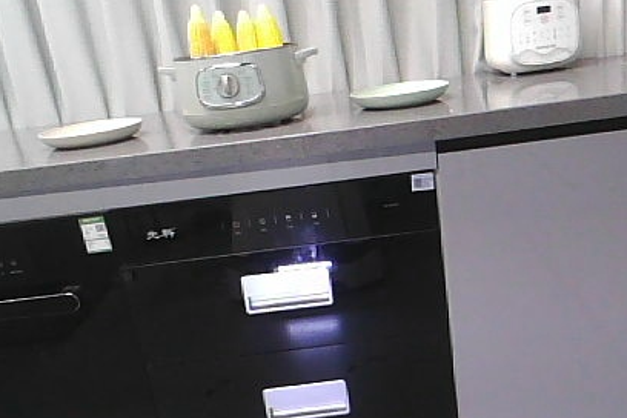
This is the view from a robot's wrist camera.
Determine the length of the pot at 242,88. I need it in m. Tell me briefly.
About 0.24 m, I think.
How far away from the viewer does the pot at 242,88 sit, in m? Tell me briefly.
Estimated at 1.36 m.
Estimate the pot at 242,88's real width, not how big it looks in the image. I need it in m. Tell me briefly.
My estimate is 0.13 m.
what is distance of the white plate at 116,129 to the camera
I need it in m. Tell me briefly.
I'd estimate 1.45 m.
